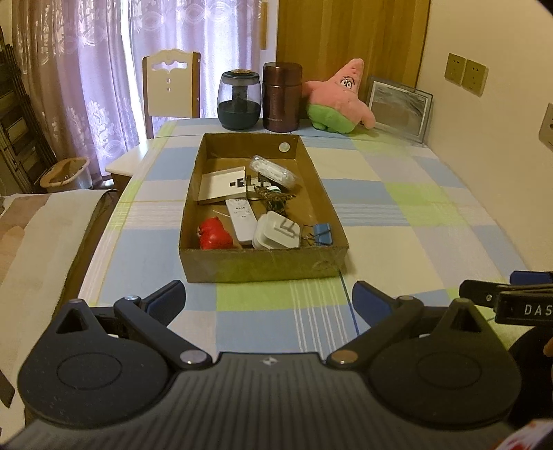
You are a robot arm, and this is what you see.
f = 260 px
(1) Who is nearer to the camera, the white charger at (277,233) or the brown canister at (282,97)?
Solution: white charger
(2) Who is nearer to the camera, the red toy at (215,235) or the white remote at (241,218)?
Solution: red toy
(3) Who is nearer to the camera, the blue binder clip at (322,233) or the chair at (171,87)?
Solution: blue binder clip
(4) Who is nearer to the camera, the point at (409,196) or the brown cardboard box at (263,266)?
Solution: brown cardboard box at (263,266)
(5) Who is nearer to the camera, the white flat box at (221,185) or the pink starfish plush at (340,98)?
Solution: white flat box
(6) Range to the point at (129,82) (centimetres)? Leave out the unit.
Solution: 127.2
